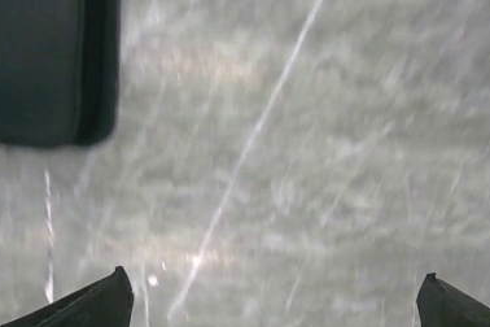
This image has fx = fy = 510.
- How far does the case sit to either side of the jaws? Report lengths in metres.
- Left 0.167 m.
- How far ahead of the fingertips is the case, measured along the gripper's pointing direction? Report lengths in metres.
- 0.242 m.
